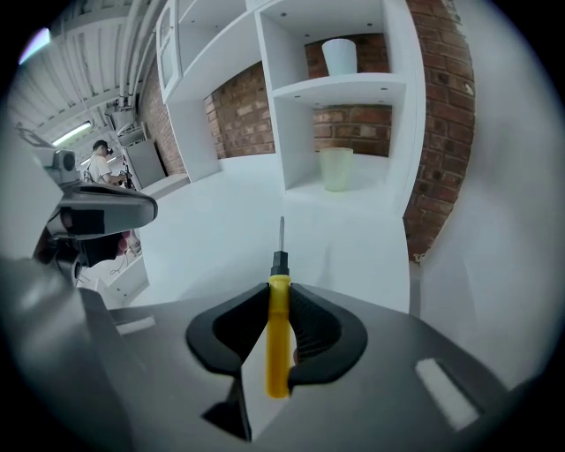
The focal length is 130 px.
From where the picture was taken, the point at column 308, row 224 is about 24 centimetres away.
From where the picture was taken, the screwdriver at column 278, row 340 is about 9 centimetres away.
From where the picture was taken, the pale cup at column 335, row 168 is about 28 centimetres away.
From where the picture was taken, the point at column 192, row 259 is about 21 centimetres away.
